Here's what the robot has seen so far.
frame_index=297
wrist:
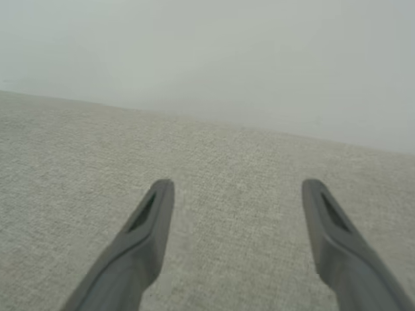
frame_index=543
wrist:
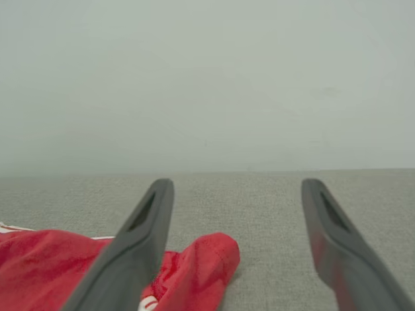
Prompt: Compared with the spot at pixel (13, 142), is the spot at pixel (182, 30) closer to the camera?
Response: Yes

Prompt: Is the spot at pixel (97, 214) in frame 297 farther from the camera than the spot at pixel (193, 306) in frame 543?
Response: No

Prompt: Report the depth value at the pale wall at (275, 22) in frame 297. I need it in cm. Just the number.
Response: 42.9

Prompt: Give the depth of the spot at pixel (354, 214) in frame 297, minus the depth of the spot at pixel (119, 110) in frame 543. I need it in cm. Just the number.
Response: -46.0

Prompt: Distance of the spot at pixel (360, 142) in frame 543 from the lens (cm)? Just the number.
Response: 59.9

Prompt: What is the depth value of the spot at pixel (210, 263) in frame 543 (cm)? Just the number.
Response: 23.1

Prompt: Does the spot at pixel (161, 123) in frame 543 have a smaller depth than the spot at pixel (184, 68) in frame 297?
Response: No

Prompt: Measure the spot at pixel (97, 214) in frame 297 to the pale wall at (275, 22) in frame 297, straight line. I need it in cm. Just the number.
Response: 36.0

